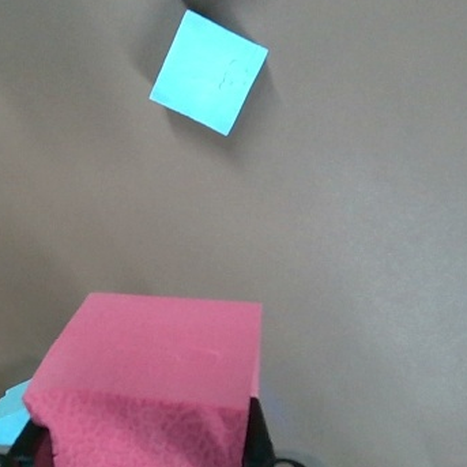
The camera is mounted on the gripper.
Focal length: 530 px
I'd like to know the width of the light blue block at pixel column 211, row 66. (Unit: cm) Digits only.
5.7
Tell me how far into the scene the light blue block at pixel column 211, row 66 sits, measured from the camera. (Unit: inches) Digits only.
13.5
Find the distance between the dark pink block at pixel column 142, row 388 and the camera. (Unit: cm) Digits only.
12.8
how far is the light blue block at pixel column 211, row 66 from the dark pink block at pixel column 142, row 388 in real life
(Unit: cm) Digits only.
26.5
